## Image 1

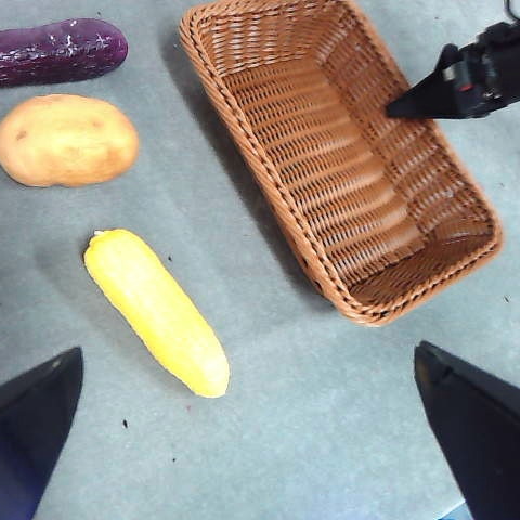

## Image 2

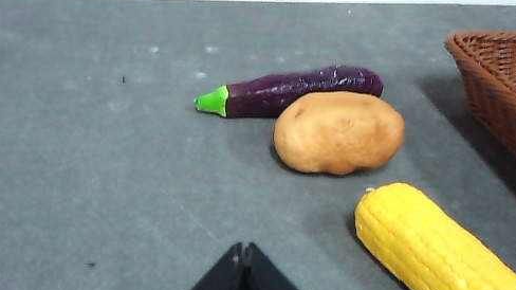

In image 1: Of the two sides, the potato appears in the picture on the left.
